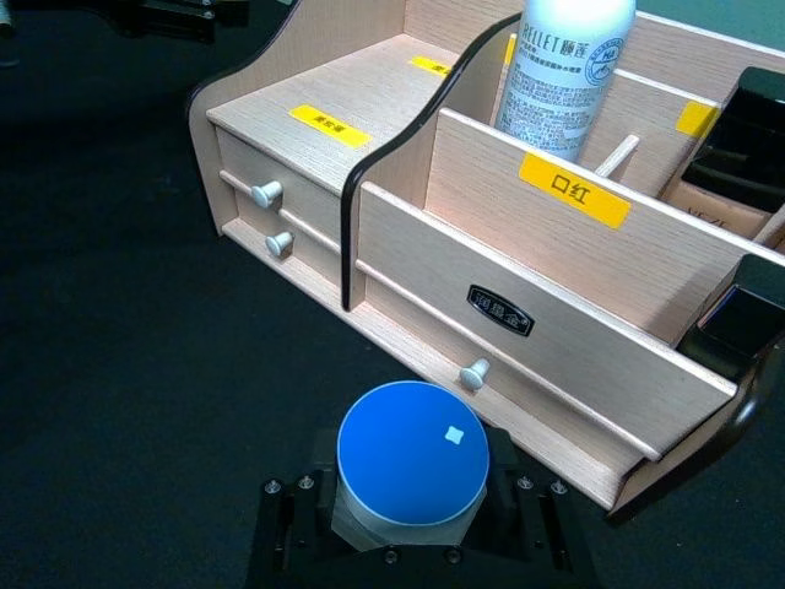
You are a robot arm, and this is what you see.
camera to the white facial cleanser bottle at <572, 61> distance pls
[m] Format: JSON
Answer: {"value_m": 0.191}
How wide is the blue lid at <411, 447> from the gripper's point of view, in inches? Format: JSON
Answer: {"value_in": 1.8}
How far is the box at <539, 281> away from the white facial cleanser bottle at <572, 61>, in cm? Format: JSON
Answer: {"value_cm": 9.0}
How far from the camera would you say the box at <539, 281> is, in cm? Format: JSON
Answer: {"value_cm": 17.8}
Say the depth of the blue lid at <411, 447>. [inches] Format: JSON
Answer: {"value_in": 5.9}
